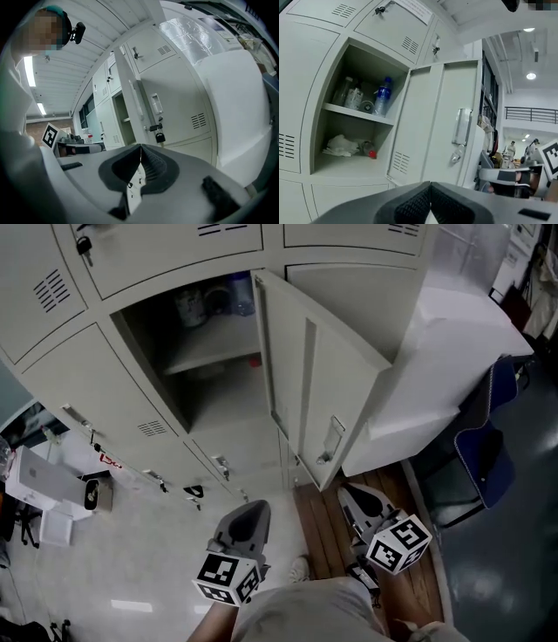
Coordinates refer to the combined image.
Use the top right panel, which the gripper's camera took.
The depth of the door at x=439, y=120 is 0.263 m.
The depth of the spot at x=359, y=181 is 0.246 m.
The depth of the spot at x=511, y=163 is 2.868 m.
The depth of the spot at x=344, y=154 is 0.390 m.
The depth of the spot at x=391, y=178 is 0.289 m.
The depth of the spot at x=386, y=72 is 0.471 m.
